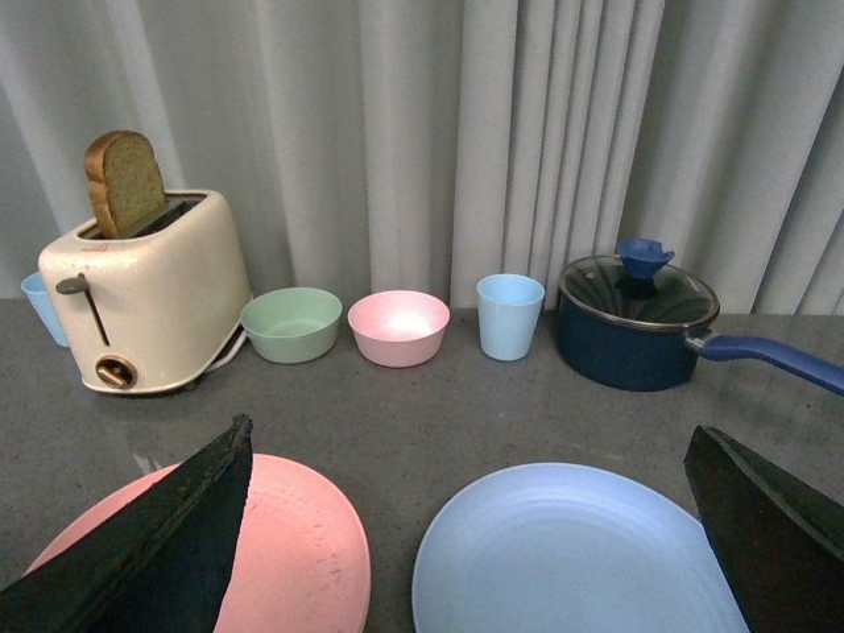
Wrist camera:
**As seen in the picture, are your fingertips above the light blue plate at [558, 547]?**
yes

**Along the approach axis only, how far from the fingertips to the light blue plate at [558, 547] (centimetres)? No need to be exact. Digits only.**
18

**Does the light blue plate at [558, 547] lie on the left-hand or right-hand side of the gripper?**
right

